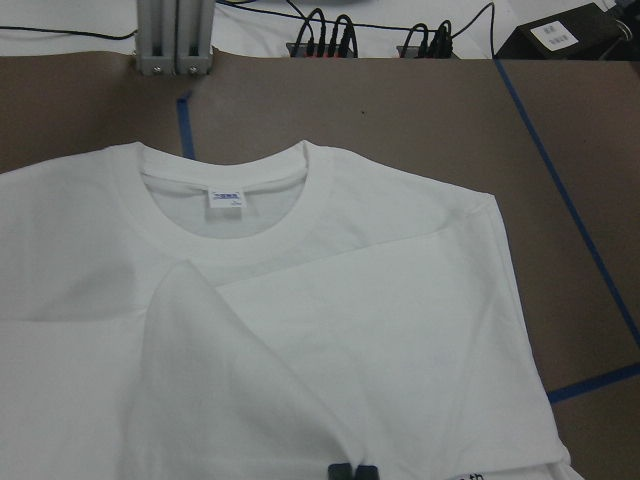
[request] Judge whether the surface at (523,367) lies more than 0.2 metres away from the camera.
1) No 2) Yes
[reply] 2) Yes
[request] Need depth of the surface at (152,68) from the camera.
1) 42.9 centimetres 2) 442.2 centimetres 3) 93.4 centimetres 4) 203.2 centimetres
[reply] 1) 42.9 centimetres
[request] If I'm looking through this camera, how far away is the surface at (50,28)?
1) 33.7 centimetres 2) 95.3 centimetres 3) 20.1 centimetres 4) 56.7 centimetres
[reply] 4) 56.7 centimetres
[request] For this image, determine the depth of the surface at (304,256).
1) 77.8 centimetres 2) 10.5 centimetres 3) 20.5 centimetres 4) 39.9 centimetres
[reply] 4) 39.9 centimetres
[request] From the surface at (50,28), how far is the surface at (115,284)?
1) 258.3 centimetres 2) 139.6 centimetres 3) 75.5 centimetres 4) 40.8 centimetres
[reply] 4) 40.8 centimetres
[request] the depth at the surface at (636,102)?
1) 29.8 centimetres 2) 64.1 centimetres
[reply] 2) 64.1 centimetres
